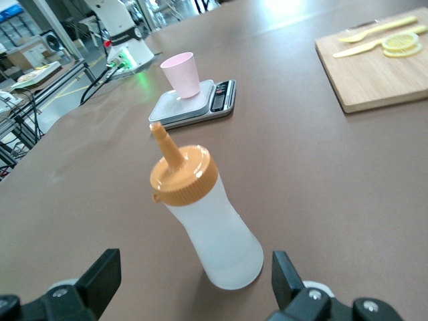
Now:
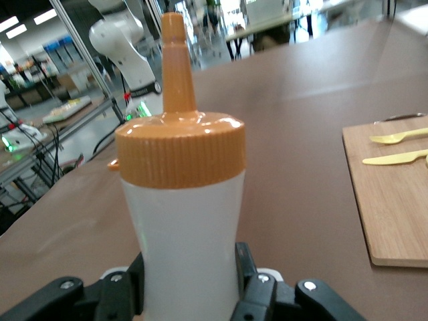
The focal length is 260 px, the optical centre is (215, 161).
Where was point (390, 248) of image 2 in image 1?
[357, 98]
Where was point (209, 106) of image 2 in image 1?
[190, 49]
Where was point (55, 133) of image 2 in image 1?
[30, 96]
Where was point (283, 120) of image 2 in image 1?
[263, 46]
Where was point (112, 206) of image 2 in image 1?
[116, 130]
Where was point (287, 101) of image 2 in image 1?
[264, 32]
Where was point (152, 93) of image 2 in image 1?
[133, 39]
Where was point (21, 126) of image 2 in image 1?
out of view
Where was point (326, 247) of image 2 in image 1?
[310, 112]
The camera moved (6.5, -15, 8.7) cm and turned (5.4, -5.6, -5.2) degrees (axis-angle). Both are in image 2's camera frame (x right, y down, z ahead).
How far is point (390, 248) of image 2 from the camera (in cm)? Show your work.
Match in image 1: (357, 98)
Lens distortion: small
Corrected for the turn = (357, 98) rotated by (-5.4, 5.6, 5.2) degrees = (394, 135)
Disparity in y = 135 - 248 = -113 px
Pixels from centre = 135 - 161 = -26 px
Depth = (focal length * move down - pixels from centre * move ahead) / disparity = (260 * (-15) - (-26) * 8.7) / (-113) = (-3900 - (-226.2)) / (-113) = -3673.8 / (-113) = 32.5 cm
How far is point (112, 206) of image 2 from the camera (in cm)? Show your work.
Match in image 1: (116, 130)
Lens distortion: small
Corrected for the turn = (116, 130) rotated by (-5.4, 5.6, 5.2) degrees = (147, 148)
Disparity in y = 148 - 206 = -58 px
Pixels from centre = 148 - 161 = -13 px
Depth = (focal length * move down - pixels from centre * move ahead) / disparity = (260 * (-15) - (-13) * 8.7) / (-58) = (-3900 - (-113.1)) / (-58) = -3786.9 / (-58) = 65.3 cm
